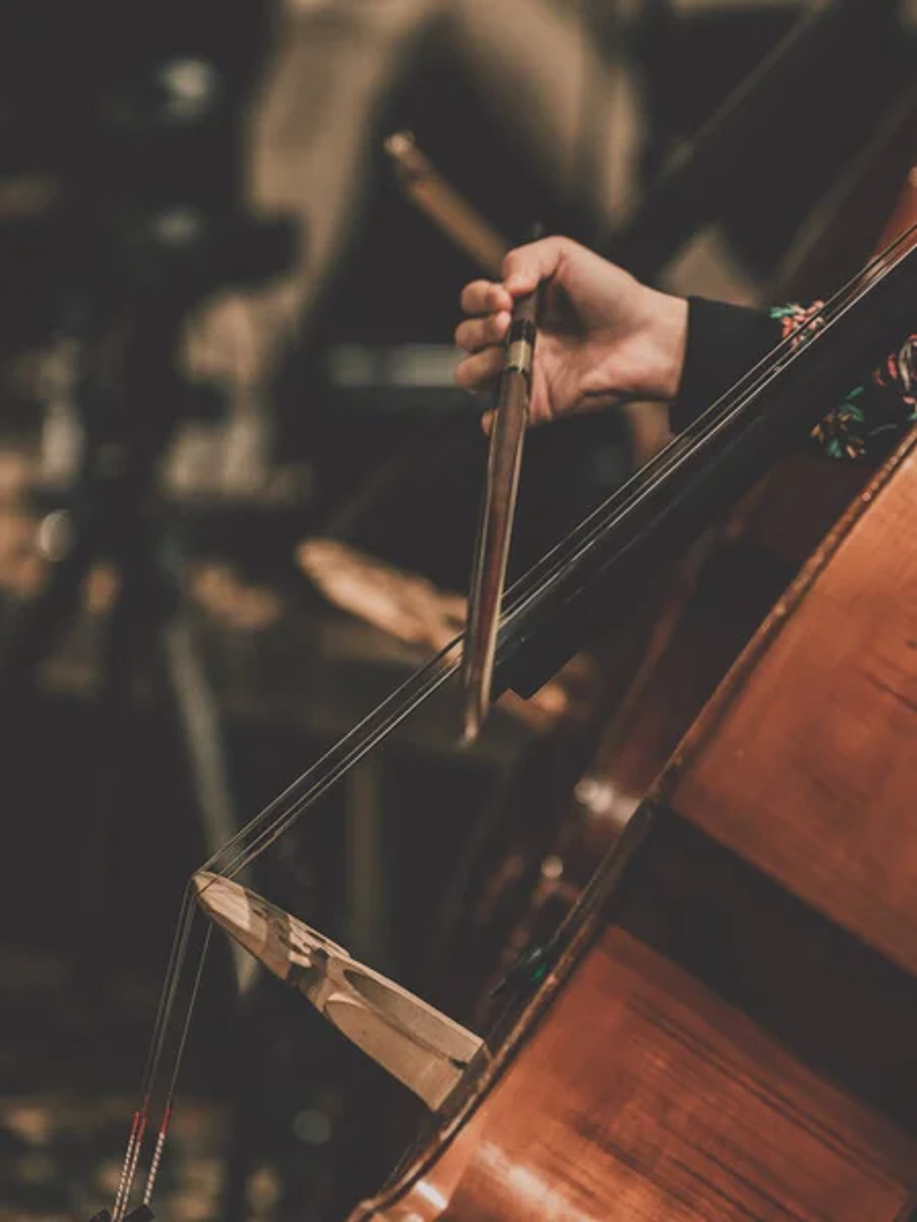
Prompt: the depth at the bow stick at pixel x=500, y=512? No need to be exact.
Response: approx. 108 centimeters

